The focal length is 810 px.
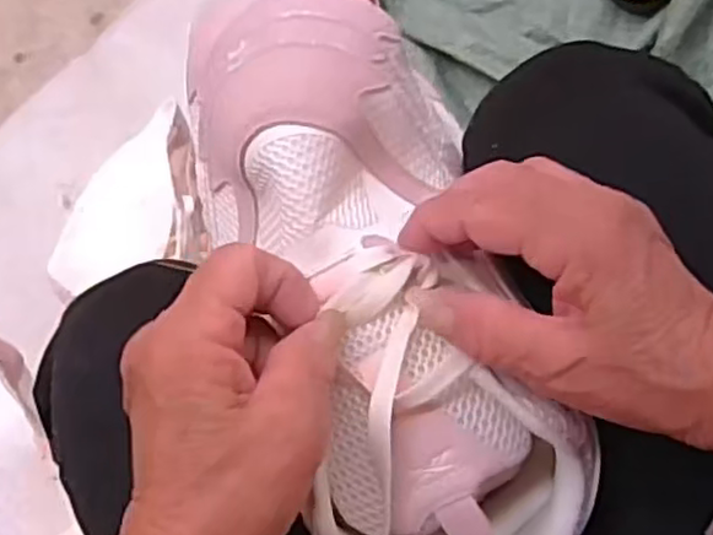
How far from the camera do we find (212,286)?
0.257m

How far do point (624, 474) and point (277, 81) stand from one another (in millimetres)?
221

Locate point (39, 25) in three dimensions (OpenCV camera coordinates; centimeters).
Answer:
(-33.0, -25.3, 88.4)

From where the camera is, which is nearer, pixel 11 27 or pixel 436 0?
pixel 436 0

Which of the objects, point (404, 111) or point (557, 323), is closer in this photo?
point (557, 323)

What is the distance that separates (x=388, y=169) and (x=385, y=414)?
0.337 feet

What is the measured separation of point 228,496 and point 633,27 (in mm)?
659

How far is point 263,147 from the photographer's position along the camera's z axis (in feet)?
1.010

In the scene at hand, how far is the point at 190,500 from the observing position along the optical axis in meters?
0.232

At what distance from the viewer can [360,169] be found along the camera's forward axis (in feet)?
1.049

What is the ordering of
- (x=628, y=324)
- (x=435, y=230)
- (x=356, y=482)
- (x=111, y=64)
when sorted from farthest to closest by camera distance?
(x=111, y=64)
(x=356, y=482)
(x=435, y=230)
(x=628, y=324)

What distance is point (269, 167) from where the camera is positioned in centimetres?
30.9

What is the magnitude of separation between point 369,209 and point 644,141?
11.0cm

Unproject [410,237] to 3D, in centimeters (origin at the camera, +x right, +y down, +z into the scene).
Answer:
(1.9, -1.0, 28.3)

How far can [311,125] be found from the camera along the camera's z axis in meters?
0.303

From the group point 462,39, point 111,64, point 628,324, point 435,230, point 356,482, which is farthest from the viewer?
point 111,64

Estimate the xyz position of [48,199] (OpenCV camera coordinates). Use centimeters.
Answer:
(-32.3, -7.1, 88.1)

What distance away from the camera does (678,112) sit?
328 mm

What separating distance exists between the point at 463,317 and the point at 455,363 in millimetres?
19

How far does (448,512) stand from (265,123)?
0.159 metres

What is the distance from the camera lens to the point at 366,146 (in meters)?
0.317

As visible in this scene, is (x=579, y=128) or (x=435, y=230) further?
(x=579, y=128)

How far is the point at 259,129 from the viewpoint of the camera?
0.307 metres
